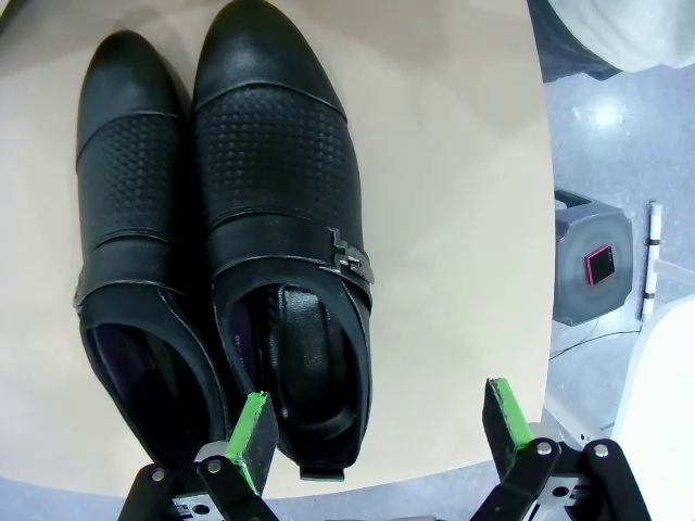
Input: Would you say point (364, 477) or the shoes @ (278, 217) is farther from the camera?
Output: That's point (364, 477).
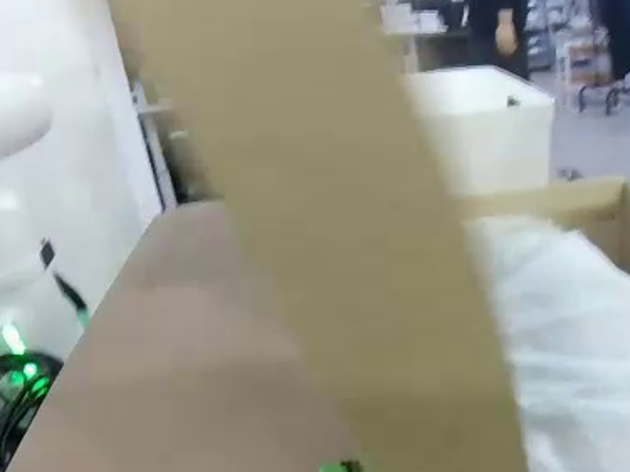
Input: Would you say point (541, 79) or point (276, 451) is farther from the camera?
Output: That's point (541, 79).
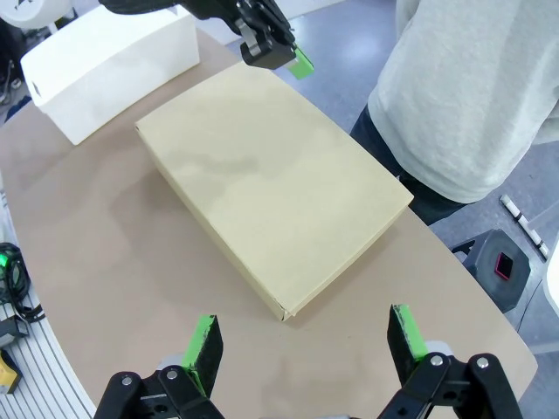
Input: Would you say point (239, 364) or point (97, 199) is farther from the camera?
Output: That's point (97, 199).
